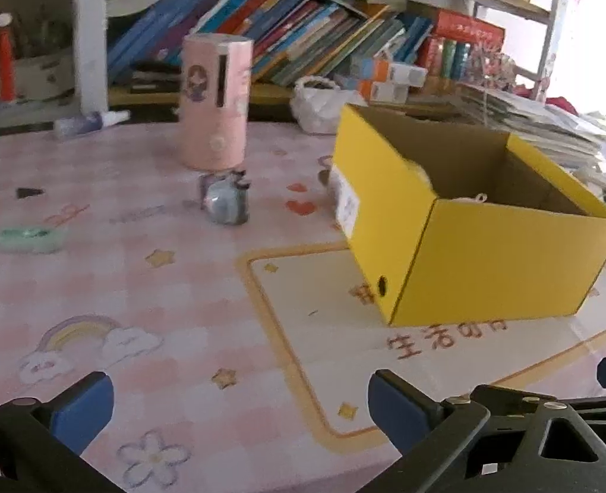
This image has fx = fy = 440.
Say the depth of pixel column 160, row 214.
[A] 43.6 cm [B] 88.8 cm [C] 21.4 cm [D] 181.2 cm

[A]

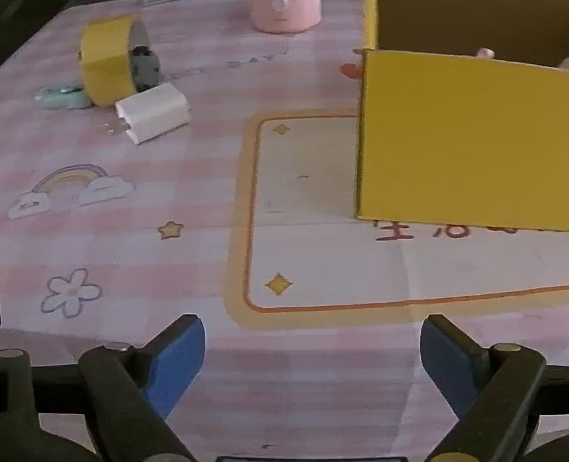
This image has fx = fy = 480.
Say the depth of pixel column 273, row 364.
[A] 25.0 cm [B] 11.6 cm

[A]

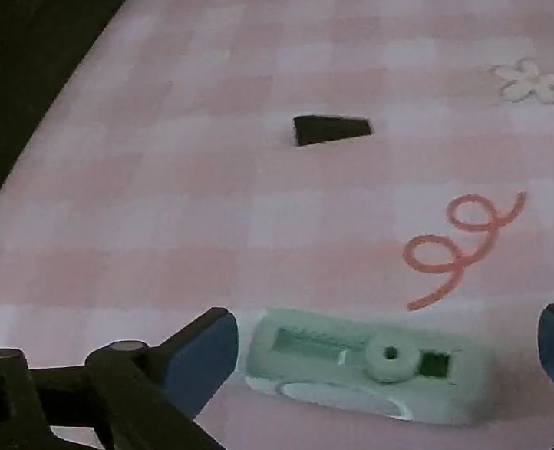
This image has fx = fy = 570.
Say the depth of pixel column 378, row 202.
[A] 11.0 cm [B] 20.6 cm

[B]

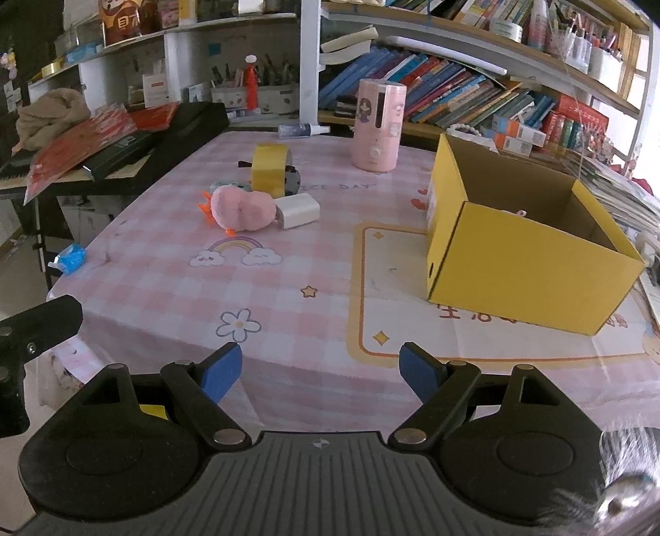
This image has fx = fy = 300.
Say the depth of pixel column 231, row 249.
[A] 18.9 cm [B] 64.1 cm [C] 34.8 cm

[C]

